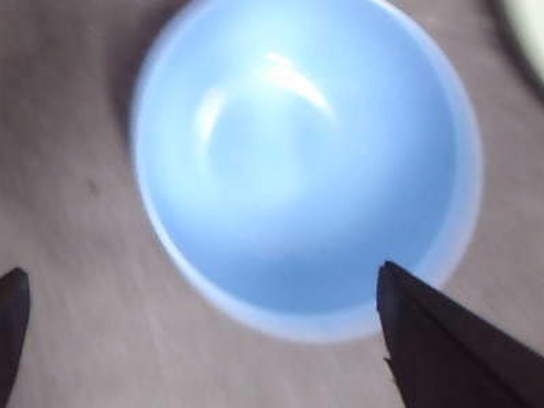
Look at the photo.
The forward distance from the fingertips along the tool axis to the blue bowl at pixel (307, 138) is 16 cm.
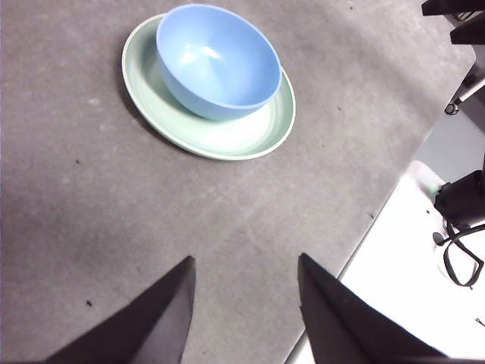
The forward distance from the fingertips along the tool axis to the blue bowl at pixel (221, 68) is 34 cm.
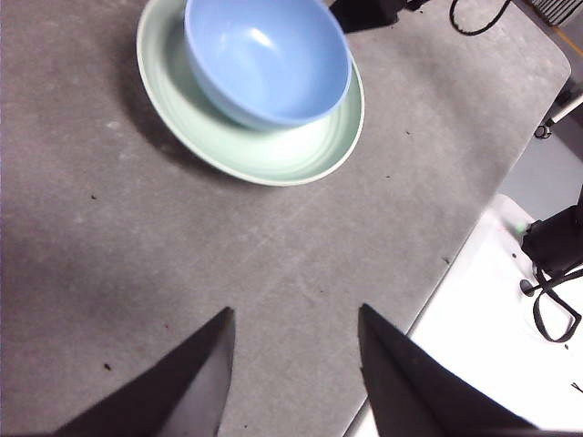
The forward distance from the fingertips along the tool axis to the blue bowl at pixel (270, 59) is 34 cm.
